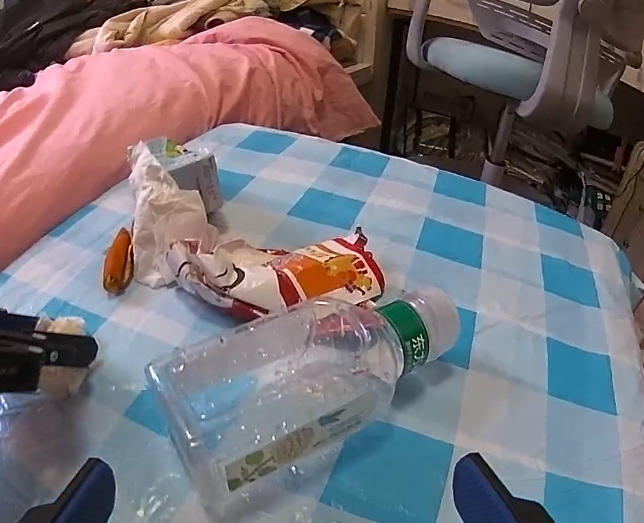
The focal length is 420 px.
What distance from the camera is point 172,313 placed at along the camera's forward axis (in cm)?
25.5

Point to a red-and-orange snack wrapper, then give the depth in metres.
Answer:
(284, 276), 0.252 metres

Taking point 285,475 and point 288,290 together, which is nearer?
point 285,475

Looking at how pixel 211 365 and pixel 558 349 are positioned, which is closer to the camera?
pixel 211 365

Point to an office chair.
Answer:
(537,24)

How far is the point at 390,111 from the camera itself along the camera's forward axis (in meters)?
1.41

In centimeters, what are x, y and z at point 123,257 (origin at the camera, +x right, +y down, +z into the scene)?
(-14.1, -0.8, 27.8)

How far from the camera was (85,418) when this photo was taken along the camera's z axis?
186 mm

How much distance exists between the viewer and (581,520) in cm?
15.7

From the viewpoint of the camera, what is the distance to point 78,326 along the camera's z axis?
217mm

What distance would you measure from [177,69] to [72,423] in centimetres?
55.2

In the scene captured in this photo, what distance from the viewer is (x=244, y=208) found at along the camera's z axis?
0.36 metres

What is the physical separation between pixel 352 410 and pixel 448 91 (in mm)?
1657

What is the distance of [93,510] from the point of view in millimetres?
80

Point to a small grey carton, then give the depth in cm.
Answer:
(195, 167), 29.3 cm

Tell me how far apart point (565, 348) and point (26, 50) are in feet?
3.80

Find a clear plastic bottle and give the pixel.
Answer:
(284, 379)

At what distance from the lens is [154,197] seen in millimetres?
271

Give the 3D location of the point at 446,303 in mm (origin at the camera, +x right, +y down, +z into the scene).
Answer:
(68, 21, 220)

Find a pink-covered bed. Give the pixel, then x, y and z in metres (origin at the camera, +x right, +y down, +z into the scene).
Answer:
(79,112), at (-0.290, -0.201, 0.440)

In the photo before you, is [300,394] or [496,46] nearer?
[300,394]

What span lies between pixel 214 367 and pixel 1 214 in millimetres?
285

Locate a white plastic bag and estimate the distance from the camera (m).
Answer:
[168, 215], 0.274 m
